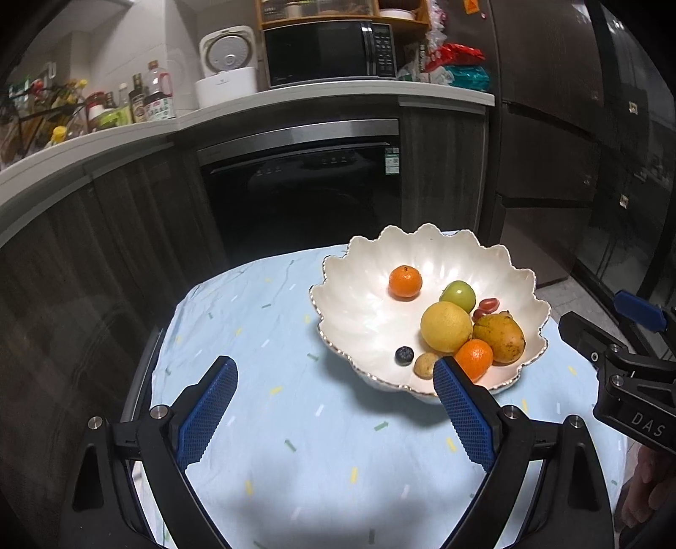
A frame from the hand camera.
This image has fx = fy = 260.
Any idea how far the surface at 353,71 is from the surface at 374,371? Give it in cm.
roughly 89.7 centimetres
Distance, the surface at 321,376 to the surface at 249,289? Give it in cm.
roughly 20.7 centimetres
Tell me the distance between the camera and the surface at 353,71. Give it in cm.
roughly 64.7 centimetres
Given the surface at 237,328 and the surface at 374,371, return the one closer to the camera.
the surface at 374,371
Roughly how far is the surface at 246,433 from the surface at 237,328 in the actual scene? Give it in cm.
roughly 15.6 centimetres
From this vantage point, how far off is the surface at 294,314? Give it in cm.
roughly 35.6 centimetres
